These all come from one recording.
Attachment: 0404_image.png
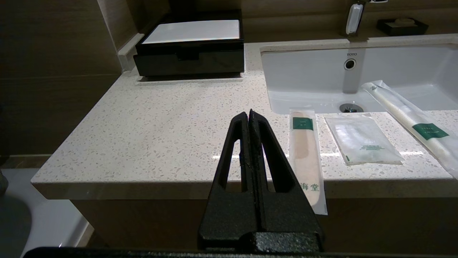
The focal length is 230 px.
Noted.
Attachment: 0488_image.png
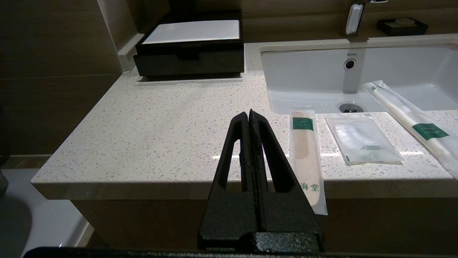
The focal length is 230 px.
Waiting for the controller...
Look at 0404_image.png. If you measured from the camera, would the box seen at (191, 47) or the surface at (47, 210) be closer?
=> The box seen at (191, 47) is the nearer one.
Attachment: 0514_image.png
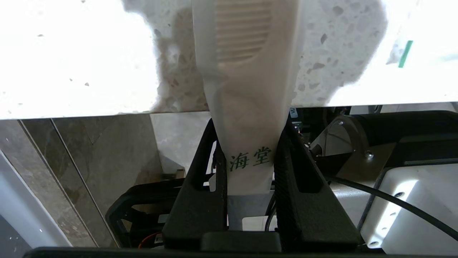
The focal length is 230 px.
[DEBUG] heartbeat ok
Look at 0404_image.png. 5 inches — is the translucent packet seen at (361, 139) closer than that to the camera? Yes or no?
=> no
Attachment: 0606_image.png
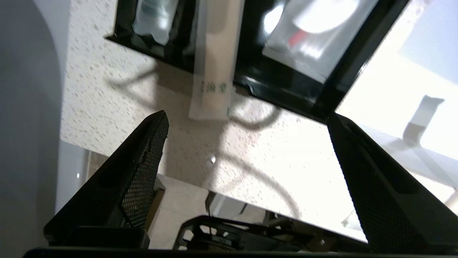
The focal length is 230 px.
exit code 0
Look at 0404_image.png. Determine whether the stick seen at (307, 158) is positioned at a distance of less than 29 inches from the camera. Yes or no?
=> yes
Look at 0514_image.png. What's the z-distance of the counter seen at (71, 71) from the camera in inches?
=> 3.6 inches from the camera.
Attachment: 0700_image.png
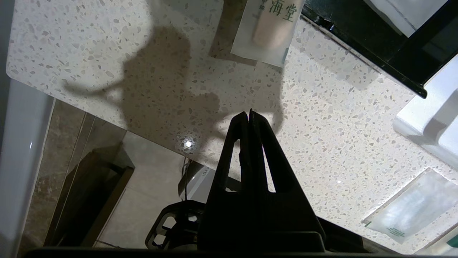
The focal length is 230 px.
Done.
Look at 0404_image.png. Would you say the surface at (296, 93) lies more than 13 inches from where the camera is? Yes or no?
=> yes
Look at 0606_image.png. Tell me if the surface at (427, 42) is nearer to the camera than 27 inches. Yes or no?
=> yes
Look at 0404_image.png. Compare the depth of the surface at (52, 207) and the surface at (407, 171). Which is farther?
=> Probably the surface at (52, 207).
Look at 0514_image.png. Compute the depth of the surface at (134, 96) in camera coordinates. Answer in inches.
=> I'd estimate 3.9 inches.
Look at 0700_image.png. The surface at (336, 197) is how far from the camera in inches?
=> Around 10.4 inches.
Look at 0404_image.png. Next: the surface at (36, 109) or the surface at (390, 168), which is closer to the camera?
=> the surface at (390, 168)
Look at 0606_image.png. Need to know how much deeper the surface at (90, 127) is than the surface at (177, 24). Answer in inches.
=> Around 2.6 inches, I think.
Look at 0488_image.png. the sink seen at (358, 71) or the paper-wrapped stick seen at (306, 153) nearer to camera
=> Closer: the paper-wrapped stick
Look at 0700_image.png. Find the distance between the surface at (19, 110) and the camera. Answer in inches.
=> 17.7 inches or so.
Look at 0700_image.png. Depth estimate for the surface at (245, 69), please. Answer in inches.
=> The depth is 7.7 inches.
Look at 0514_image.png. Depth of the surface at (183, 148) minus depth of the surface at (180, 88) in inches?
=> Around 44.3 inches deeper.
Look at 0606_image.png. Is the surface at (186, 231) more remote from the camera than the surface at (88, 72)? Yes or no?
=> yes
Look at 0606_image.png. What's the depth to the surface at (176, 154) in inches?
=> 11.6 inches, roughly.
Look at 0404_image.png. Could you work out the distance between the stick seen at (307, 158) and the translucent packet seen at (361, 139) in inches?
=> Roughly 3.3 inches.
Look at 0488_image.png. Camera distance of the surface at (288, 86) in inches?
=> About 26.0 inches from the camera.
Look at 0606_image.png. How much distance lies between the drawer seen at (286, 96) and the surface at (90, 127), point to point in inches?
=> 9.2 inches or so.
